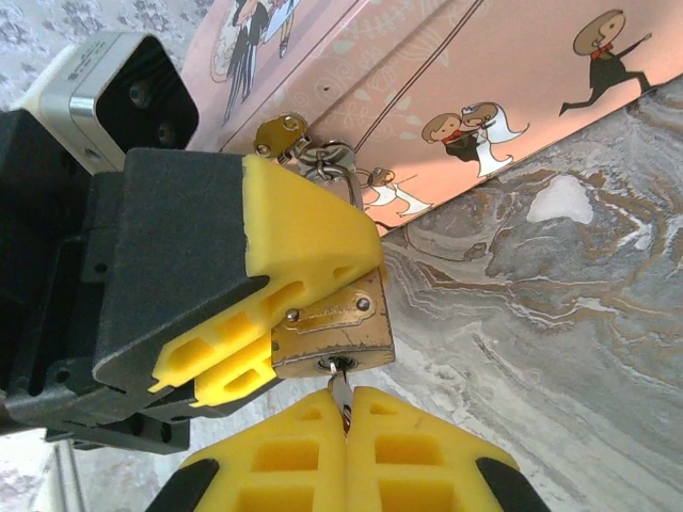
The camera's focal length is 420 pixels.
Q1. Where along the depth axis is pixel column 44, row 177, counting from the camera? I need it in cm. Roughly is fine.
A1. 10

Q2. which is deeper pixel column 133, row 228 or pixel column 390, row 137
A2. pixel column 390, row 137

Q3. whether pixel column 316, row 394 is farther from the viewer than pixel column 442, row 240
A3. No

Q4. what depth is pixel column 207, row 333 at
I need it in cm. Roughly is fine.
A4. 8

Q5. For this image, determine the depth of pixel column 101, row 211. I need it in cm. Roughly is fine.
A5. 11

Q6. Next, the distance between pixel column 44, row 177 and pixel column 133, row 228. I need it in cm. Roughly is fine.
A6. 4

